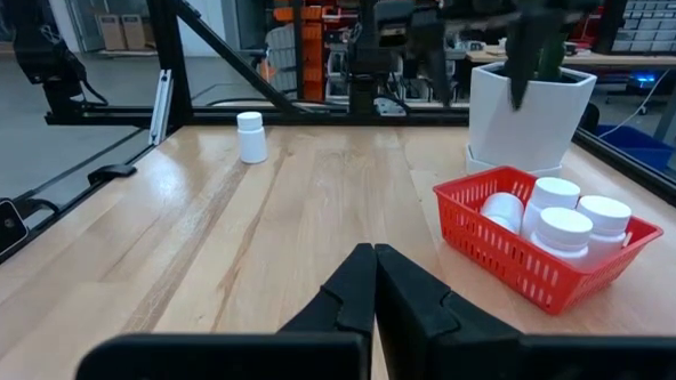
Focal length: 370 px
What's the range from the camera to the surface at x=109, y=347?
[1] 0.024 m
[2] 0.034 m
[2]

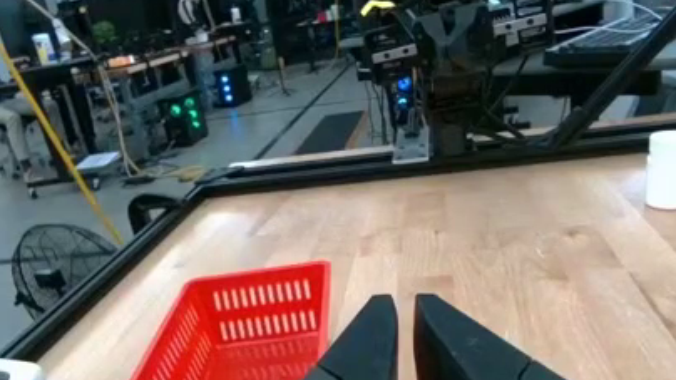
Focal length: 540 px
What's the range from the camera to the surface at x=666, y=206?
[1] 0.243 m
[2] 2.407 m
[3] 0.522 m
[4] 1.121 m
[3]

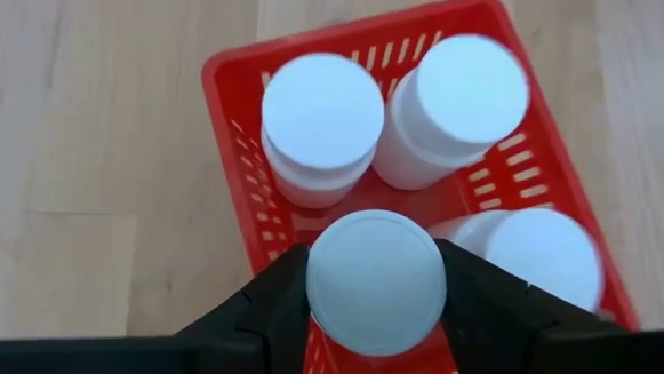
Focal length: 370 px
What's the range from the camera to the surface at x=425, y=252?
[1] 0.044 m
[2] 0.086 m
[2]

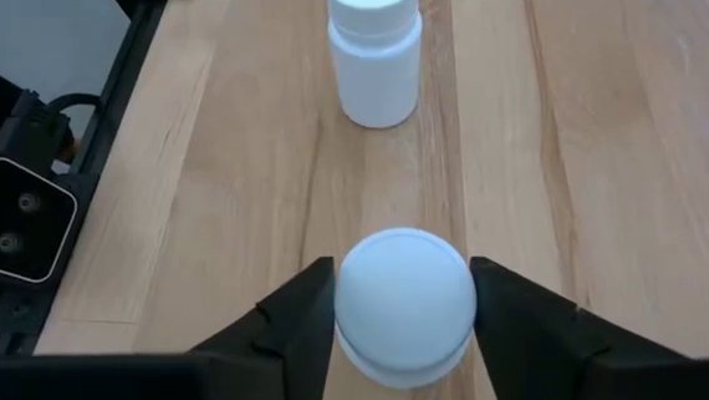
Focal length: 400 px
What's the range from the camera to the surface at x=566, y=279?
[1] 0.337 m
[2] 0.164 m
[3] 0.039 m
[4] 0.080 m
[2]

